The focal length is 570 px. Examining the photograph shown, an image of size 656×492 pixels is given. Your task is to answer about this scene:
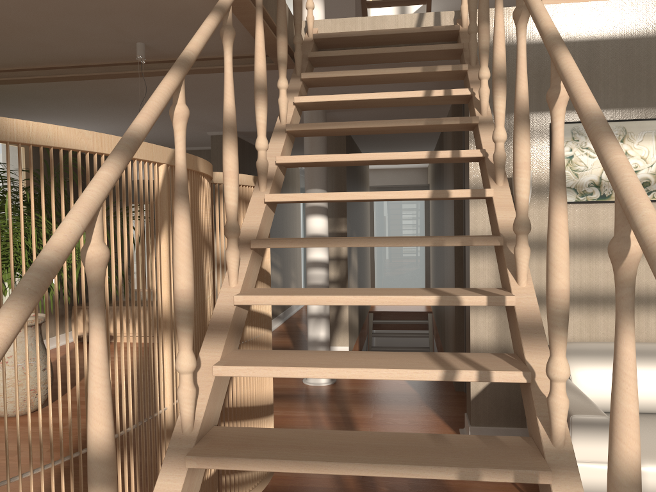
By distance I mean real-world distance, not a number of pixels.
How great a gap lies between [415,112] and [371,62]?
6.22ft

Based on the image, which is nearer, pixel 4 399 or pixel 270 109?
pixel 4 399

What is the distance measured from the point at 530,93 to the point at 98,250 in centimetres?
306

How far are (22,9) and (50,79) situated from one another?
1082 millimetres

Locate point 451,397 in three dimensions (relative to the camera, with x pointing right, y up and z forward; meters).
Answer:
(0.99, -1.21, 4.55)

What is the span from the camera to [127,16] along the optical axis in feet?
9.51

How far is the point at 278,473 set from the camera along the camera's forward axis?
10.6 ft

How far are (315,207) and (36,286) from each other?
410 centimetres

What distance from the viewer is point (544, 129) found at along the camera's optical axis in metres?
3.44

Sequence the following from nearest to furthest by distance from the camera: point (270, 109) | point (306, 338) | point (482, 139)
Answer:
point (482, 139)
point (270, 109)
point (306, 338)

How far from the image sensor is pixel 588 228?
135 inches

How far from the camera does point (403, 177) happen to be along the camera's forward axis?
10421 mm

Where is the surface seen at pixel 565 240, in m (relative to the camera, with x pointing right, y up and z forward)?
(0.55, 0.01, 1.32)

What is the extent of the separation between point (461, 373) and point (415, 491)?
1758 millimetres

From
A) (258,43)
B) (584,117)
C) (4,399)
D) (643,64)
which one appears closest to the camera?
(584,117)

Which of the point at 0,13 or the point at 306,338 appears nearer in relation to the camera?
the point at 0,13

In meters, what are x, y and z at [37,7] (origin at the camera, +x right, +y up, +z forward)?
(-1.41, 1.16, 2.75)

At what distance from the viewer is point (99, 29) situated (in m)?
3.08

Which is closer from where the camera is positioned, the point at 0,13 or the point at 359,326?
the point at 0,13

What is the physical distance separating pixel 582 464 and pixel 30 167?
7.77ft

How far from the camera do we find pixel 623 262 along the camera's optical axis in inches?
36.0

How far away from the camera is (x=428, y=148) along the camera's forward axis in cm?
770

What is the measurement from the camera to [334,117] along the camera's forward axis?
5.32m
